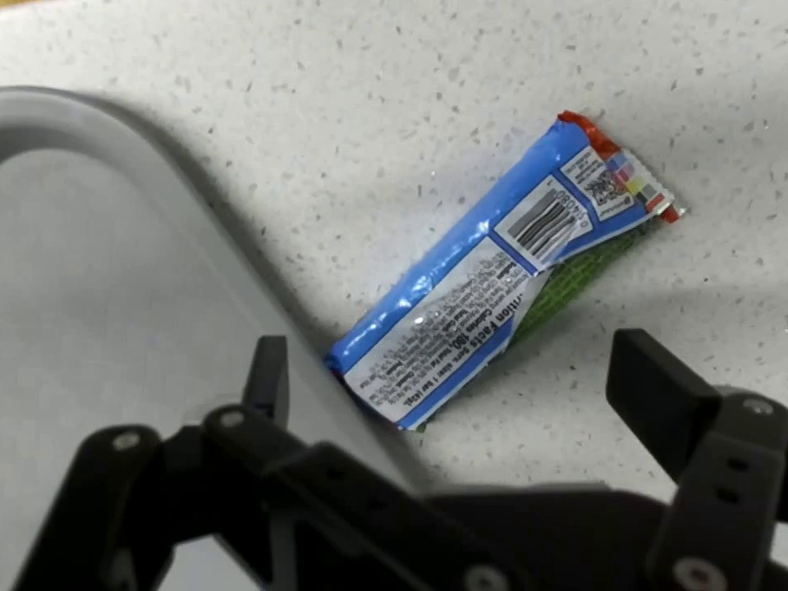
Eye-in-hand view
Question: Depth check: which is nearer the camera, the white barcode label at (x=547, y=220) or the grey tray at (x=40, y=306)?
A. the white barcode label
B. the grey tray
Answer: A

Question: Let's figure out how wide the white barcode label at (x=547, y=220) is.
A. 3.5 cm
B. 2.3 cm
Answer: B

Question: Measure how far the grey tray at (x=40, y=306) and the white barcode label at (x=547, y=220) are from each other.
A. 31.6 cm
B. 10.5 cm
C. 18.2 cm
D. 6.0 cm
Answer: C

